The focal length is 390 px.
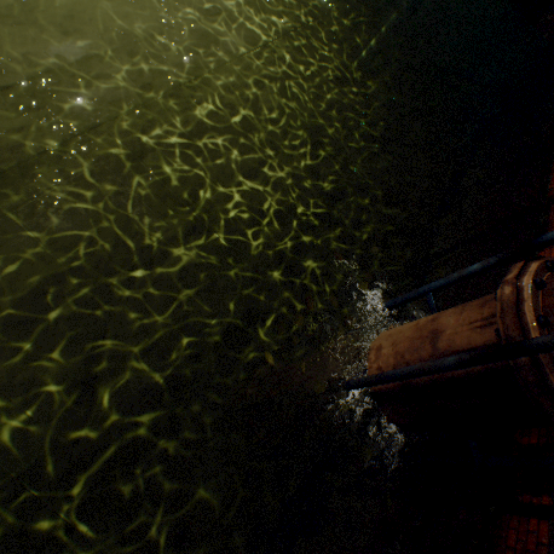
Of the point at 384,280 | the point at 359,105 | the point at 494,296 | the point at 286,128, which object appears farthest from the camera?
the point at 359,105

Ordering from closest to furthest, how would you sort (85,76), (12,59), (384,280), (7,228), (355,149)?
(7,228)
(12,59)
(85,76)
(384,280)
(355,149)

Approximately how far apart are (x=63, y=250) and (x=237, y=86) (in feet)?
21.0

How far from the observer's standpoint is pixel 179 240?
789cm

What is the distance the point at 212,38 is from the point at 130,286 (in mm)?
7286

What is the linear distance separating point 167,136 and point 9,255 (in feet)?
13.4

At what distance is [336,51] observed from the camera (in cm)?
1339

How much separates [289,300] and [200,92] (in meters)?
5.67

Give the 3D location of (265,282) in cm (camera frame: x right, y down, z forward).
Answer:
(-24, 9, 843)

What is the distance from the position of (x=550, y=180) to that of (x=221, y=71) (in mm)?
8318

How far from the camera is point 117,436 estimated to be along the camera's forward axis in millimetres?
6230

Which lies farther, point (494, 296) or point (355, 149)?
point (355, 149)

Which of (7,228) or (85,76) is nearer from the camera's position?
(7,228)

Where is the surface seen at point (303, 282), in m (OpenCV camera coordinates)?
(0.59, 0.10, 8.76)

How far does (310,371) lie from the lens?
4.77m

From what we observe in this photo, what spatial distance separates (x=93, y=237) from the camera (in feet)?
23.6

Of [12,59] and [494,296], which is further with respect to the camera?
[12,59]

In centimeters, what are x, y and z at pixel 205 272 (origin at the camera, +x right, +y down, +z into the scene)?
(-146, -11, 795)

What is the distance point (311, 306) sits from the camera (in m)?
3.80

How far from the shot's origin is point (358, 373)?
12.9ft

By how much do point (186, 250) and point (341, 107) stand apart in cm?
792

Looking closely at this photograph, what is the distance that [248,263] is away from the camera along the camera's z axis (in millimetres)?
8400

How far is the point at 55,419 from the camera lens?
19.6 ft
